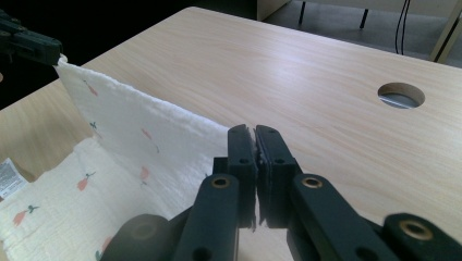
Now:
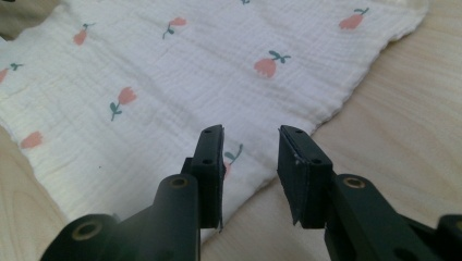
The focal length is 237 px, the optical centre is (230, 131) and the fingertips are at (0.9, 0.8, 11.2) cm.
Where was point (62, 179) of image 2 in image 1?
out of view
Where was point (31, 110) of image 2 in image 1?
[36, 253]
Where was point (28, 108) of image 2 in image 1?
[35, 251]
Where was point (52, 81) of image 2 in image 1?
[57, 225]
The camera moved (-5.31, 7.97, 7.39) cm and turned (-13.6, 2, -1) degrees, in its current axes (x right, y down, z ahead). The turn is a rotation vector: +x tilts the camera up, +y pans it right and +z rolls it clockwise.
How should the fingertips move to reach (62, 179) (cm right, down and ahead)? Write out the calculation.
Match in image 1: out of view, so can't triangulate
Estimated depth ≈ 15.0 cm
Right of the camera = (x - centre x) · depth / focal length = (62 - 230) · 15.0 / 237 = -10.6 cm
Down from the camera = (y - centre y) · depth / focal length = (179 - 131) · 15.0 / 237 = 3.0 cm
From the fingertips = (right, down, depth) - fingertips = (-10.6, 3.0, 15.0) - (0.9, 0.8, 11.2) = (-11.5, 2.2, 3.8) cm
Between the fingers? no
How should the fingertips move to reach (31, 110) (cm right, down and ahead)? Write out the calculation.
Match in image 1: (36, 253)
Lens distortion: small
Corrected for the turn = (36, 253) rotated by (13.6, -2, 1) degrees = (38, 188)
Disparity in y = 188 - 110 = 78 px
Pixels from centre = 188 - 131 = 57 px
Depth = (focal length · move down - pixels from centre · move ahead) / disparity = (237 · 7.97 - 57 · 7.39) / 78 = (1888.89 - 421.23) / 78 = 1467.66 / 78 = 18.8 cm
Right of the camera ≈ -16.0 cm
Down from the camera ≈ -1.7 cm
From the fingertips = (right, down, depth) - fingertips = (-16.0, -1.7, 18.8) - (0.9, 0.8, 11.2) = (-16.9, -2.5, 7.6) cm
Between the fingers? no
